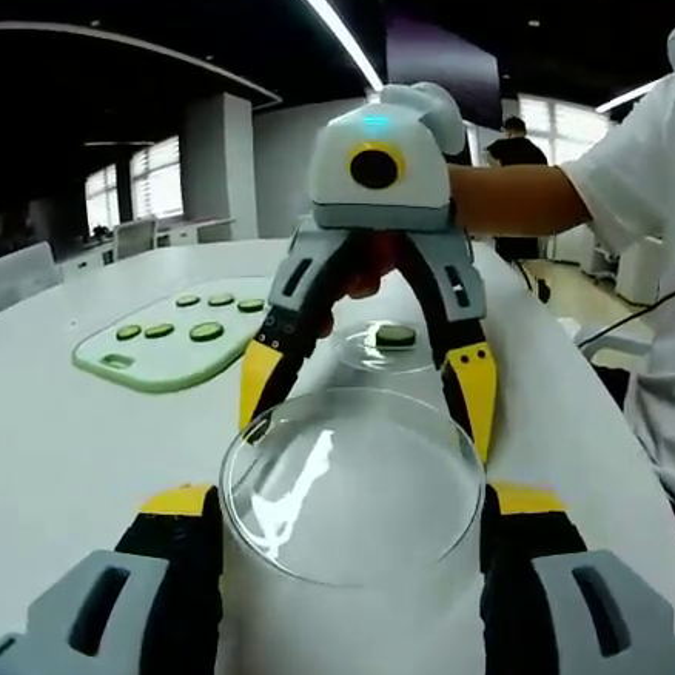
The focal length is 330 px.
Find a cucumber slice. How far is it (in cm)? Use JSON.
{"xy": [392, 335], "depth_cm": 25.3}
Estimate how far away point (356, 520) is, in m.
0.109
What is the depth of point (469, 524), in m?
0.100
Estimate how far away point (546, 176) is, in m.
0.250
